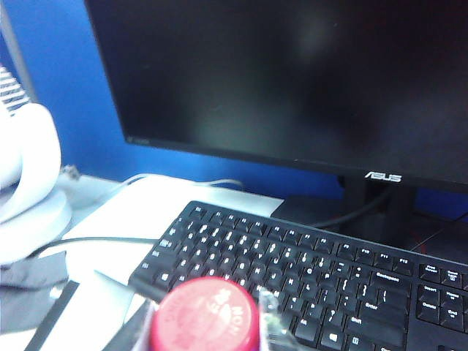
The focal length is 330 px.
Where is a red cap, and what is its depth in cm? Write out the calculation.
Pixel: (208, 314)
Edge pixels: (155, 314), (258, 314)
Span in pixels = 258 - 155 = 103 px
Physical span ≈ 2.7 cm
Depth = focal length · physical span / span in pixels = 330 · 2.7 / 103 = 8.7 cm
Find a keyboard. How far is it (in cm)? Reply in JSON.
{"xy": [352, 294], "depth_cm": 32.3}
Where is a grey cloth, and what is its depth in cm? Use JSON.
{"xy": [28, 281], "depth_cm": 37.4}
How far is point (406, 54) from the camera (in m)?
0.249
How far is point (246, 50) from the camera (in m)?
0.295
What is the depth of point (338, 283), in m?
0.333
